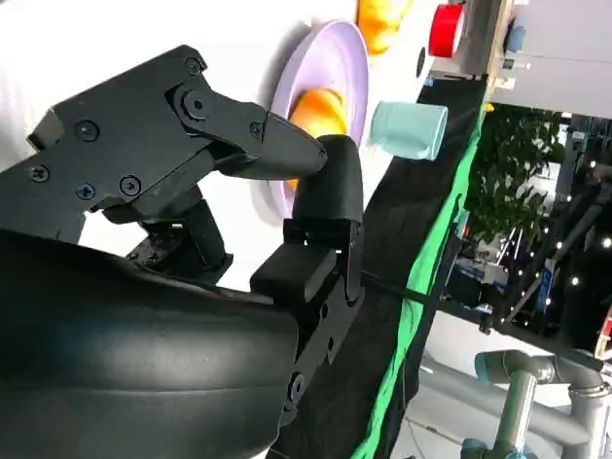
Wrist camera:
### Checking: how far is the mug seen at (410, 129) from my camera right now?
20.9 in.

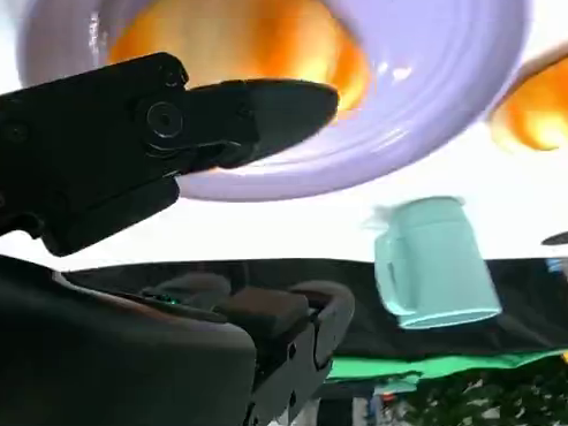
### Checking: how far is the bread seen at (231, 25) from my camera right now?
5.8 in.

